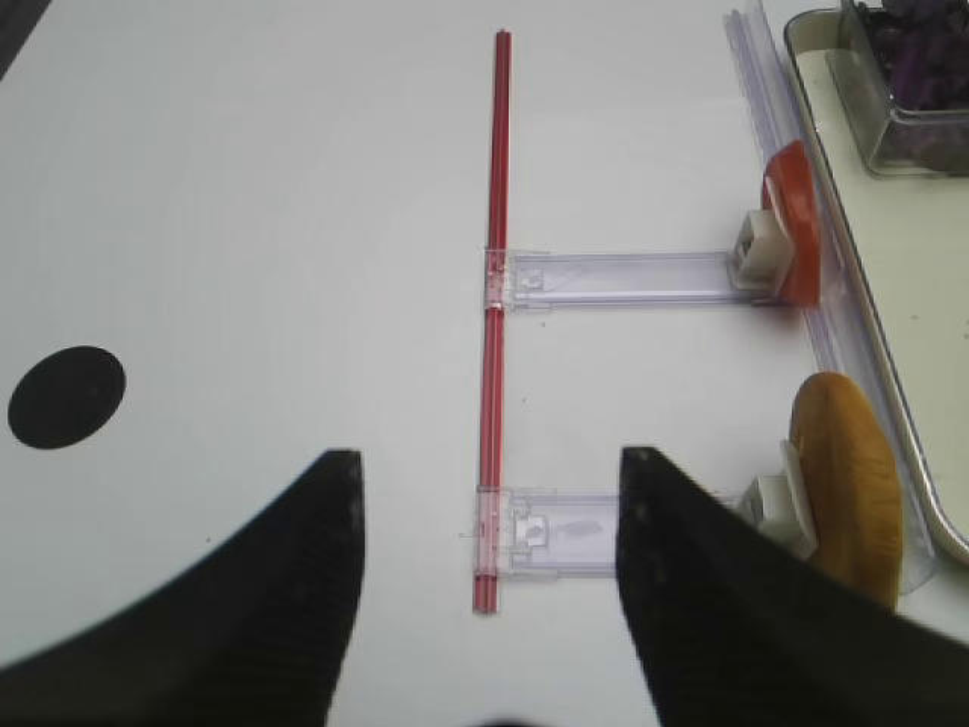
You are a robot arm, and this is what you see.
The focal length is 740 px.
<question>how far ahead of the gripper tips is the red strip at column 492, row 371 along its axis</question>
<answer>The red strip at column 492, row 371 lies ahead of the gripper tips, along the gripper axis, by 24.2cm.</answer>
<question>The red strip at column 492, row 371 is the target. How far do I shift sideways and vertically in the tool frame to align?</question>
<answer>The sideways and vertical offset from the gripper's axis to the red strip at column 492, row 371 is 0.5cm right and 8.9cm down.</answer>
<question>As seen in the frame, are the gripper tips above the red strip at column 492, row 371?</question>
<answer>No.</answer>
